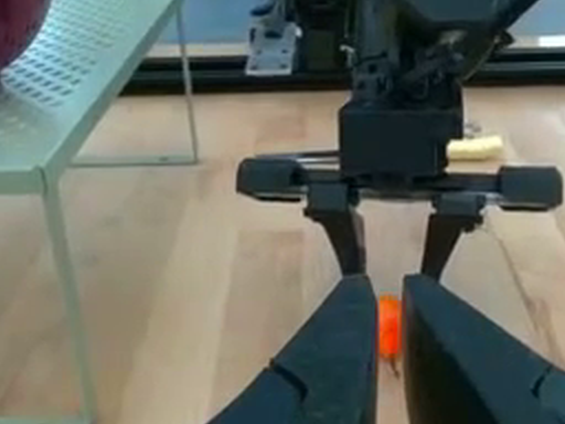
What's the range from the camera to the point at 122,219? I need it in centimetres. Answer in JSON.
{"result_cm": 55.6}
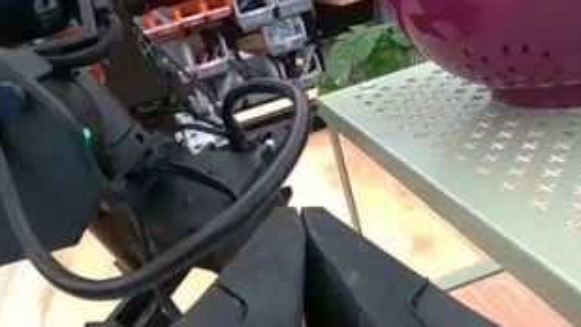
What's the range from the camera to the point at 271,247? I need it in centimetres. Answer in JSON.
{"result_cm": 8.7}
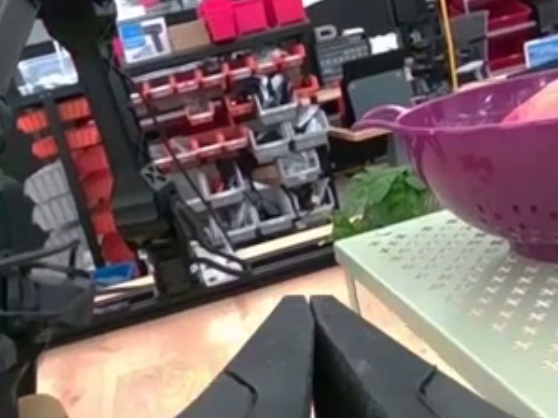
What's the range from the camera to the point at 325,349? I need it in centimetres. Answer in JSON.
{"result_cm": 8.6}
